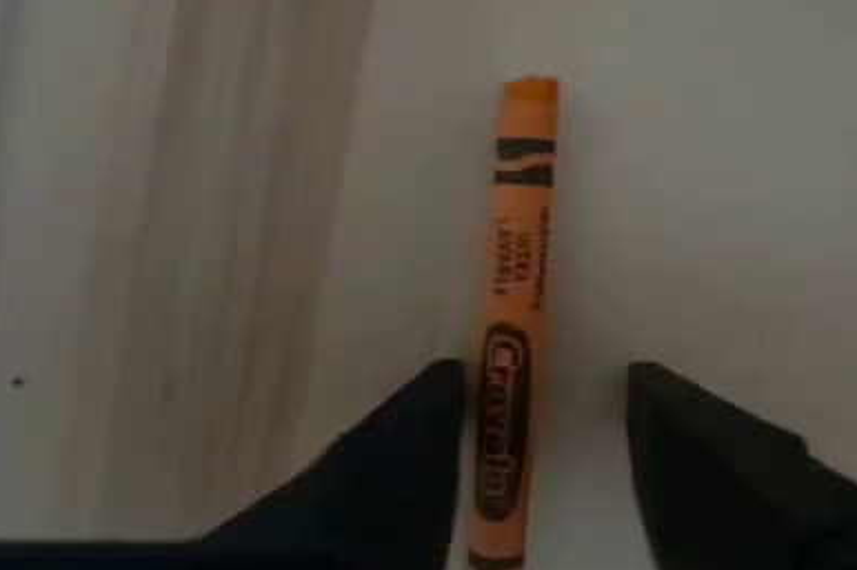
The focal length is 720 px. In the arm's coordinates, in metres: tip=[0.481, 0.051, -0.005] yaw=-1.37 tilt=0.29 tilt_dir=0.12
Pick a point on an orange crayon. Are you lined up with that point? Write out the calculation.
Orange crayon: pixel (509, 369)
Spot straight below the gripper: (558, 400)
Error right in the picture ≈ -0.009 m
Error up in the picture ≈ 0.008 m
Picture right, in the arm's axes = (cos(yaw), sin(yaw)) = (cos(-1.37), sin(-1.37)) = (0.199, -0.980)
Picture up, in the arm's axes = (-sin(yaw), cos(yaw)) = (0.980, 0.199)
Move = error right × picture right + error up × picture up = -0.009 × (0.199, -0.980) + 0.008 × (0.980, 0.199) = (0.006, 0.010) m
New position = tip + move = (0.481, 0.051) + (0.006, 0.010) = (0.487, 0.061) m
Distance to move = √(0.006² + 0.010²) = 0.012 m
Lined up (within 0.02 m)? 0.012 < 0.02, so yes
